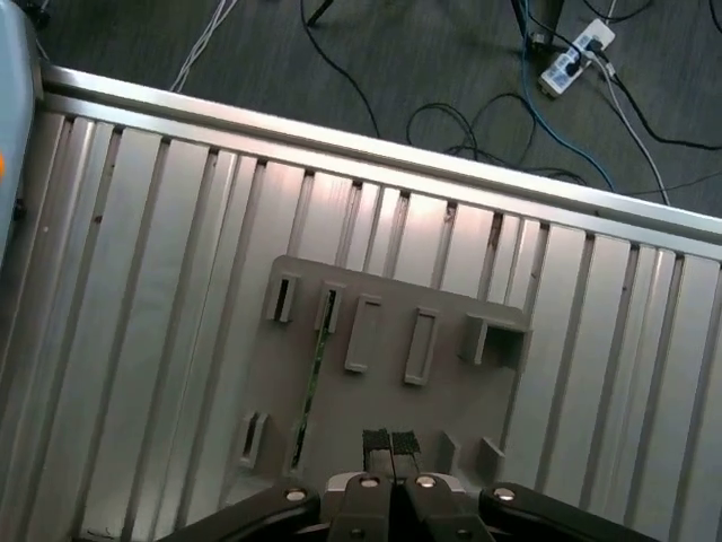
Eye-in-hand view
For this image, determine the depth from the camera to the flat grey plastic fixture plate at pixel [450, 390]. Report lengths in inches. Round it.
14 in

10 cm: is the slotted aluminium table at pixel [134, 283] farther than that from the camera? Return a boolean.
true

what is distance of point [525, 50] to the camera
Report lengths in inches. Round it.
48 in

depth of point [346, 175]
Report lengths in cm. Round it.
37 cm

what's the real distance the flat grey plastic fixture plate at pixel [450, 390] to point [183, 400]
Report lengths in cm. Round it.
21 cm

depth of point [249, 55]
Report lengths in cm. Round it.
120 cm

